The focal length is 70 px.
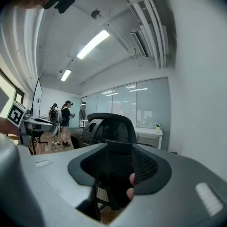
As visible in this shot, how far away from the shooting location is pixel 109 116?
1.049 ft

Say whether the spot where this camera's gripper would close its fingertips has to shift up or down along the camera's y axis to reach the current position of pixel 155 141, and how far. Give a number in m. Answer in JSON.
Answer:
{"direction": "down", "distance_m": 0.800}

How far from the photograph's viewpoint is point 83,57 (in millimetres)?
1598

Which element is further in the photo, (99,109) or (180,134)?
(99,109)

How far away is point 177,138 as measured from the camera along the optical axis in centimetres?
133.5

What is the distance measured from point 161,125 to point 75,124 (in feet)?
15.724

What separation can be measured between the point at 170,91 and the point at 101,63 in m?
2.905

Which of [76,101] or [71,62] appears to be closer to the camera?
[71,62]

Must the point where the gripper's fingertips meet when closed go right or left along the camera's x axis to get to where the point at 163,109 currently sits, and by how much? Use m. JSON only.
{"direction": "right", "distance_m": 1.439}

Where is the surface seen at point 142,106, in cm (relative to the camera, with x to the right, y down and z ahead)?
(92.3, -23.7, 204.5)

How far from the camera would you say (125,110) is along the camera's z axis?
2.425 m

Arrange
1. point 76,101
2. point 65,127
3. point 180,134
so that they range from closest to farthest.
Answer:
point 180,134 → point 65,127 → point 76,101

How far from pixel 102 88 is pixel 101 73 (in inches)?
38.94

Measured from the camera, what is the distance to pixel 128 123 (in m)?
0.318

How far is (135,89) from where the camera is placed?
2.202m

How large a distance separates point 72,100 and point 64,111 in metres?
2.638

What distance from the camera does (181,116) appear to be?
4.281 ft

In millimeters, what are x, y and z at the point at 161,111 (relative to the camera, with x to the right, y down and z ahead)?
(1388, -53, 1665)

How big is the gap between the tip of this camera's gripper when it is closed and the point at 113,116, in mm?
213

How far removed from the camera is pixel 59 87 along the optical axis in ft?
11.523

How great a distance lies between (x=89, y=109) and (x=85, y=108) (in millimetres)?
443

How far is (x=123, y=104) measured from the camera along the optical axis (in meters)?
2.497

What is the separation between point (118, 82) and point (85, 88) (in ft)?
9.190

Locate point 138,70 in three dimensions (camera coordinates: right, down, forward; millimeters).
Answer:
(892, -1615, 2131)

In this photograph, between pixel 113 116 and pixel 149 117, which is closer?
pixel 113 116

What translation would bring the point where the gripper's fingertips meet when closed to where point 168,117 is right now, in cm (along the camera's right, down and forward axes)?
(152.9, 6.4, 143.3)

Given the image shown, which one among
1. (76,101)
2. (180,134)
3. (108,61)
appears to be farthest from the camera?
(76,101)
